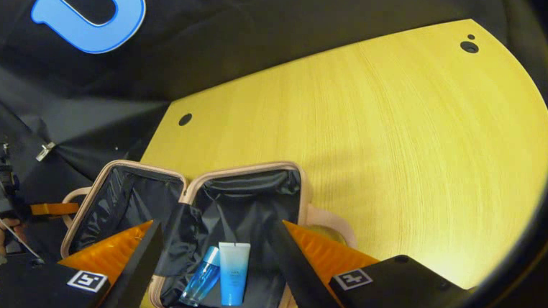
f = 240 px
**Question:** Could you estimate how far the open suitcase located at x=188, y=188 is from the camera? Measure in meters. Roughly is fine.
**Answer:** 0.42 meters

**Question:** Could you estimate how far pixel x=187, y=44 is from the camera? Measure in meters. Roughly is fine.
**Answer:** 0.50 meters

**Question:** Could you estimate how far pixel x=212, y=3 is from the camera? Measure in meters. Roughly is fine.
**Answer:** 0.40 meters

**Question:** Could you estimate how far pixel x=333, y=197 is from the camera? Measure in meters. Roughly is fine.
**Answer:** 0.38 meters

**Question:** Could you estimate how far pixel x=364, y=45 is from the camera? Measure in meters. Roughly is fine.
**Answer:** 0.54 meters

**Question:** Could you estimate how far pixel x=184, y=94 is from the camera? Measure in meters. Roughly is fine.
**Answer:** 0.70 meters

